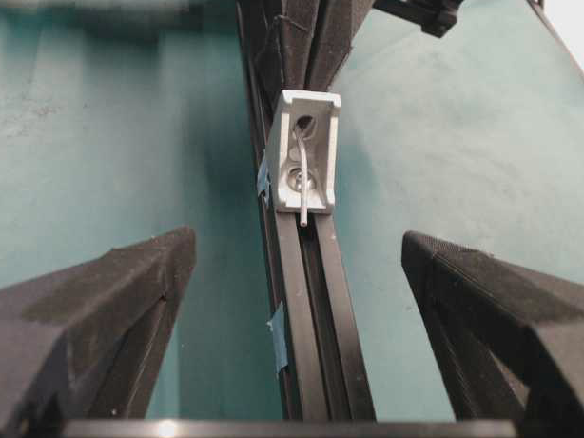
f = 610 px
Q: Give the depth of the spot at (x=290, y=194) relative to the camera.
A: 0.192 metres from the camera.
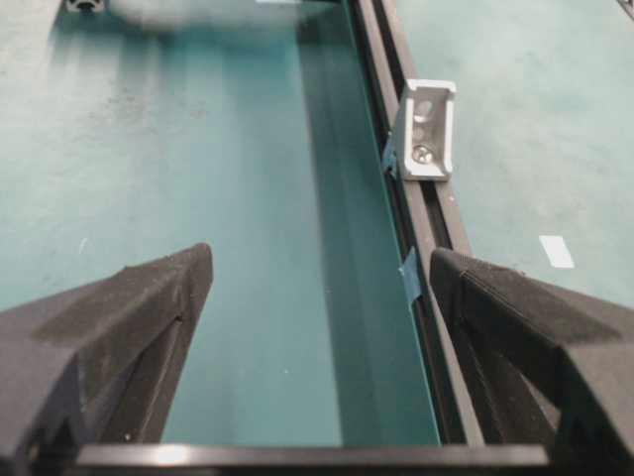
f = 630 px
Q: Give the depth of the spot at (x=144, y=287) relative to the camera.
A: 0.122 metres from the camera.
